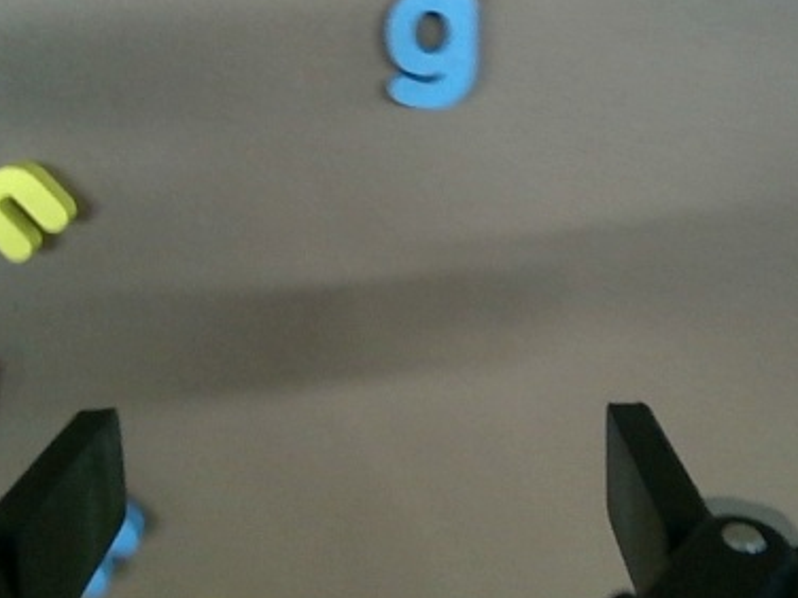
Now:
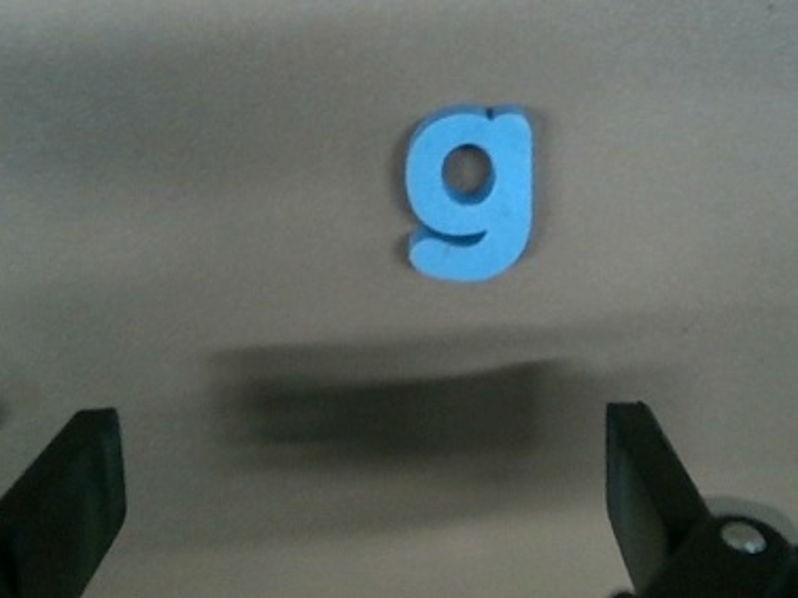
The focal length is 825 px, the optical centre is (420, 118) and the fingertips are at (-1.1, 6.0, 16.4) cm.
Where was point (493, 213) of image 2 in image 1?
[450, 60]
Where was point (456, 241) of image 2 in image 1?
[424, 80]
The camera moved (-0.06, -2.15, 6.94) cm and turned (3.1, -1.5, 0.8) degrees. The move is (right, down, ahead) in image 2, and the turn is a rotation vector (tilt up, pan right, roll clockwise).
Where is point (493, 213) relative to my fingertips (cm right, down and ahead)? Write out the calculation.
Match in image 1: (450, 60)
Lens distortion: small
Without the rotation = (450, 60) rotated by (-3.1, 1.5, -0.8) degrees = (471, 104)
Disparity in y = 104 - 213 = -109 px
Pixels from centre = 104 - 118 = -14 px
Depth = (focal length * move down - pixels from centre * move ahead) / disparity = (825 * (-2.15) - (-14) * 6.94) / (-109) = (-1773.75 - (-97.16)) / (-109) = -1676.59 / (-109) = 15.4 cm
Right of the camera = (x - centre x) * depth / focal length = (493 - 420) * 15.4 / 825 = 1.4 cm
Down from the camera = (y - centre y) * depth / focal length = (213 - 118) * 15.4 / 825 = 1.8 cm
From the fingertips = (right, down, depth) - fingertips = (1.4, 1.8, 15.4) - (-1.1, 6.0, 16.4) = (2.5, -4.2, -1.0) cm
Is that point where the fingertips would close? no
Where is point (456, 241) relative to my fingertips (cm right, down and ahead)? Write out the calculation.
Match in image 1: (424, 80)
Lens distortion: small
Without the rotation = (424, 80) rotated by (-3.1, 1.5, -0.8) degrees = (445, 124)
Disparity in y = 124 - 241 = -117 px
Pixels from centre = 124 - 118 = 6 px
Depth = (focal length * move down - pixels from centre * move ahead) / disparity = (825 * (-2.15) - 6 * 6.94) / (-117) = (-1773.75 - 41.64) / (-117) = -1815.39 / (-117) = 15.5 cm
Right of the camera = (x - centre x) * depth / focal length = (456 - 420) * 15.5 / 825 = 0.7 cm
Down from the camera = (y - centre y) * depth / focal length = (241 - 118) * 15.5 / 825 = 2.3 cm
From the fingertips = (right, down, depth) - fingertips = (0.7, 2.3, 15.5) - (-1.1, 6.0, 16.4) = (1.8, -3.7, -0.9) cm
Is that point where the fingertips would close? no
